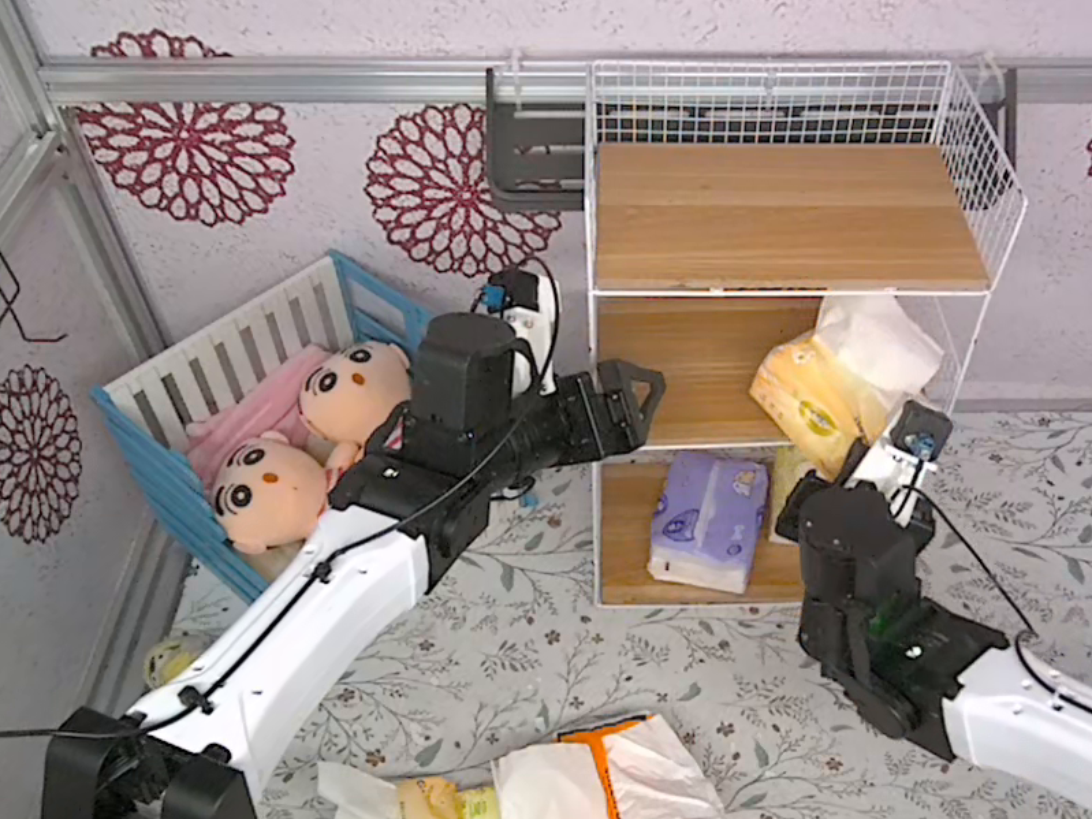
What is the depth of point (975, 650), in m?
0.626
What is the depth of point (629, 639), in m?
1.036
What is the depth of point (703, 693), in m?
0.997
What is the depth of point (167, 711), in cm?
47.8
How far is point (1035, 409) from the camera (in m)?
1.250
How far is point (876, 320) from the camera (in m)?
0.821
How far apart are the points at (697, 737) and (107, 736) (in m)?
0.602
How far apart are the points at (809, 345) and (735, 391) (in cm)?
8.1
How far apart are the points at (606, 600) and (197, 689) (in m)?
0.607
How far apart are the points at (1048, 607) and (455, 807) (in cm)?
63.7
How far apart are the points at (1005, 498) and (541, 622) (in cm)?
54.5
